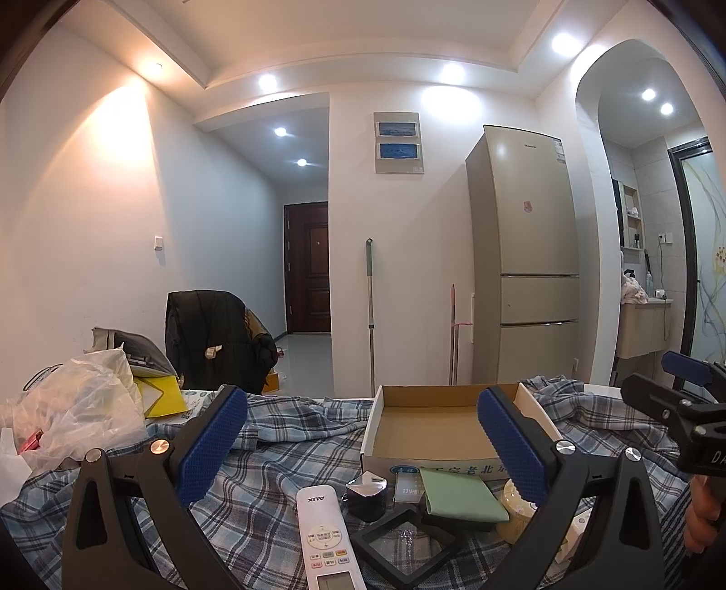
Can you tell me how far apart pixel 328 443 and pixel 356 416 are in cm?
8.5

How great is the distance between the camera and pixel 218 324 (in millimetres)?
1353

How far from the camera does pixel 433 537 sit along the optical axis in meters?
0.178

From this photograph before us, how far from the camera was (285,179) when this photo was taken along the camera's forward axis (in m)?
3.830

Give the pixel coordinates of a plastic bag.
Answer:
(77, 409)

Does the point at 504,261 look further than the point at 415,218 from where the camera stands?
No

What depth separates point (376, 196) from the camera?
171.5 cm

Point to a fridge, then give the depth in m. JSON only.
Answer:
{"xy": [527, 291], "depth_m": 1.232}

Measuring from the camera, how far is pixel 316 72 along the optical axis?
1.482 metres

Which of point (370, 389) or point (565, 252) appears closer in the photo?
point (565, 252)

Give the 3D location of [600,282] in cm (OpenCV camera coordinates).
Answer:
(144.1, -14.6, 123.4)

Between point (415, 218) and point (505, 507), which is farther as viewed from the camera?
point (415, 218)

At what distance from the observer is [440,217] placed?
1694mm

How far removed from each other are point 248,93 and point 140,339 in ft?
7.096

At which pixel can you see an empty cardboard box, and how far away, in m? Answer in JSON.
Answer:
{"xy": [431, 420], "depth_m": 0.391}

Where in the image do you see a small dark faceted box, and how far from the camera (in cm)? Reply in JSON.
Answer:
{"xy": [366, 493], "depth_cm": 20.8}

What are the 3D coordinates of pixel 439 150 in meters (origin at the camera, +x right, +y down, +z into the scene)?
(0.523, -1.063, 1.643)

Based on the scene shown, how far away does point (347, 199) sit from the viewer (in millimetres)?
1732

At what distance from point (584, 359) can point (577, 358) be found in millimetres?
64

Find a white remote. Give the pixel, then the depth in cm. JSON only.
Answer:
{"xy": [325, 531], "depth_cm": 17.7}

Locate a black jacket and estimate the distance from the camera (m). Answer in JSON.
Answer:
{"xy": [213, 338], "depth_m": 1.339}

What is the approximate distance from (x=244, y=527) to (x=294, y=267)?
4.425m

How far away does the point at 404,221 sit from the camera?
1.717 metres
